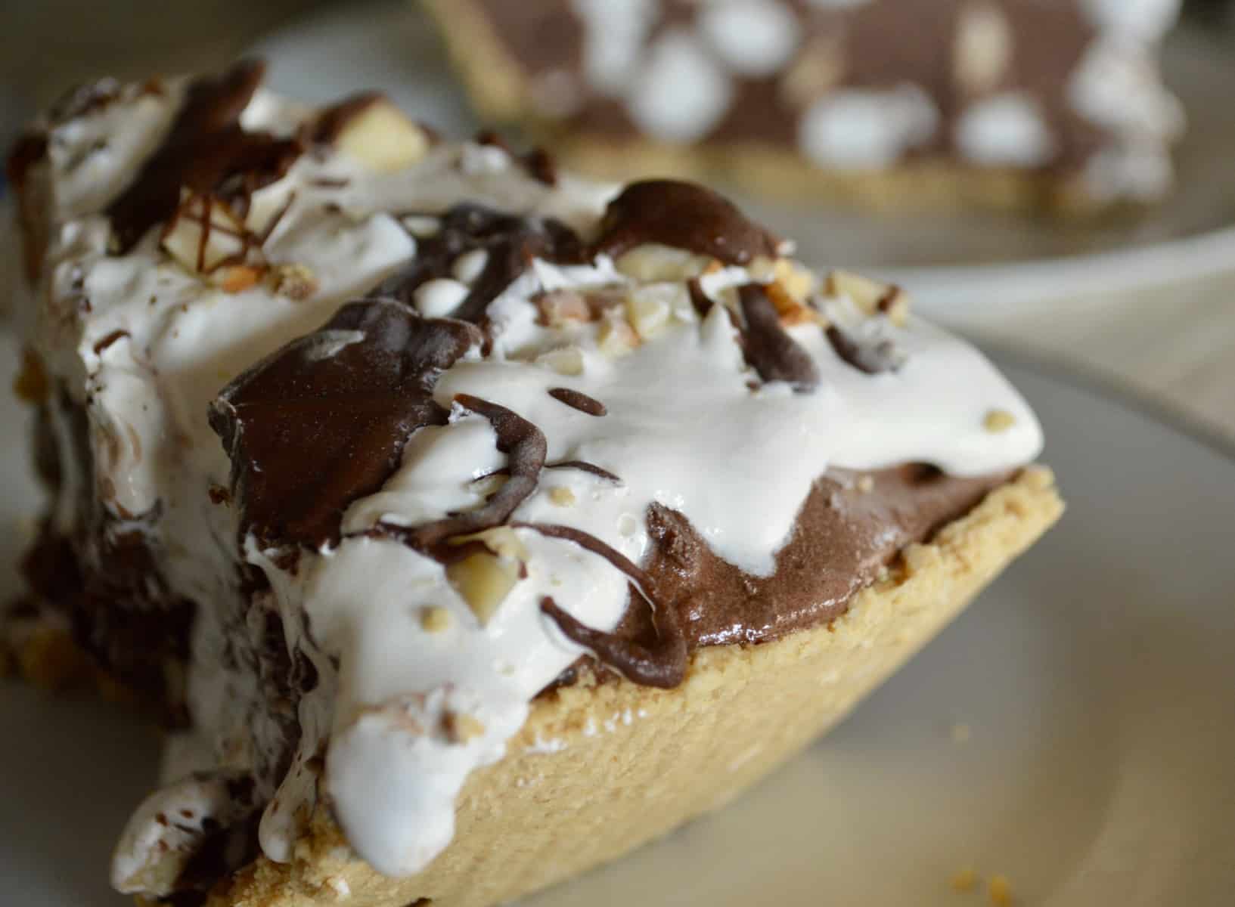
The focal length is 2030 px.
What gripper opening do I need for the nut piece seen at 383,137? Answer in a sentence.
Edge to edge, the nut piece seen at 383,137 spans 11 mm.
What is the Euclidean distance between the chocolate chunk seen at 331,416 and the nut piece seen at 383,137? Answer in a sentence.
The vector from the chocolate chunk seen at 331,416 to the nut piece seen at 383,137 has a length of 61 mm.
